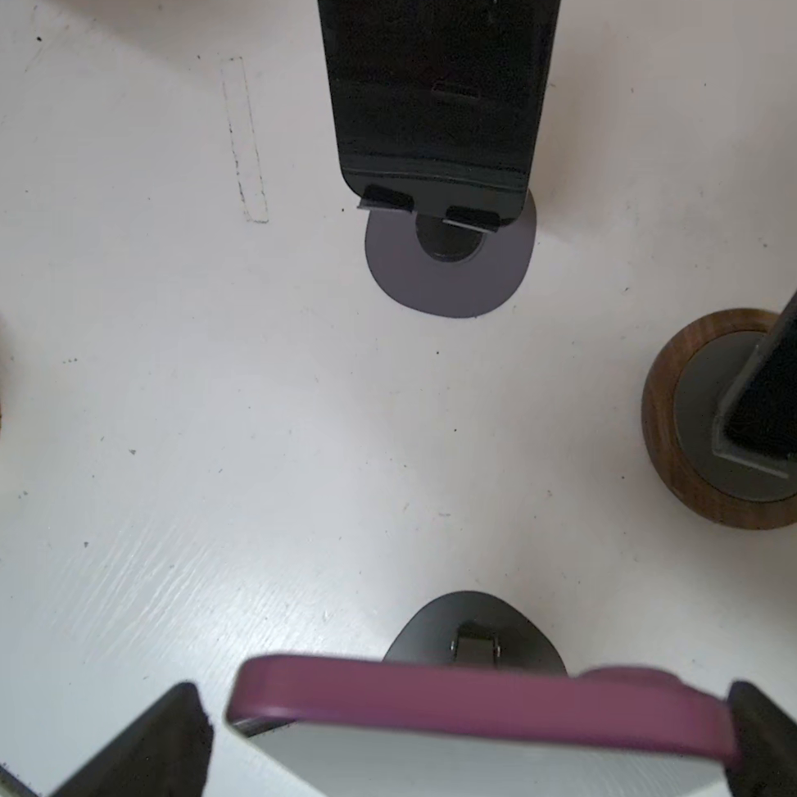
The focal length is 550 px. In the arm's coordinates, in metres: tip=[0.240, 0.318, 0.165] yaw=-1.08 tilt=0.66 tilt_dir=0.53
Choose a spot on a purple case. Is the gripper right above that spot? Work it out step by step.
Purple case: at (476, 704)
Where the gripper would land: (468, 592)
Offset right in the picture ≈ 0.003 m
Offset up in the picture ≈ 0.010 m (measured in the arm's xy plane; from this camera angle, the point appears below the landing spot)
Picture right, in the arm's axes = (cos(yaw), sin(yaw)) = (cos(-1.08), sin(-1.08)) = (0.471, -0.882)
Picture up, in the arm's axes = (-sin(yaw), cos(yaw)) = (0.882, 0.471)
Move = offset right · picture right + offset up · picture up = 0.003 · (0.471, -0.882) + 0.010 · (0.882, 0.471) = (0.010, 0.002) m
Target = tip + move = (0.240, 0.318) + (0.010, 0.002) = (0.250, 0.320) m
Distance to move = √(0.010² + 0.002²) = 0.010 m
Lined up (within 0.02 m)? 0.010 < 0.02, so yes
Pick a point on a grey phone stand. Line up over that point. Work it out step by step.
Grey phone stand: at (466, 628)
Where the gripper would land: (468, 592)
Offset right in the picture ≈ -0.002 m
Offset up in the picture ≈ -0.014 m
Picture right, in the arm's axes = (cos(yaw), sin(yaw)) = (cos(-1.08), sin(-1.08)) = (0.471, -0.882)
Picture up, in the arm's axes = (-sin(yaw), cos(yaw)) = (0.882, 0.471)
Move = offset right · picture right + offset up · picture up = -0.002 · (0.471, -0.882) + (-0.014) · (0.882, 0.471) = (-0.013, -0.005) m
Target = tip + move = (0.240, 0.318) + (-0.013, -0.005) = (0.227, 0.313) m
Distance to move = √((-0.013)² + (-0.005)²) = 0.014 m
Lined up before the move (within 0.02 m)? 0.014 < 0.02, so yes
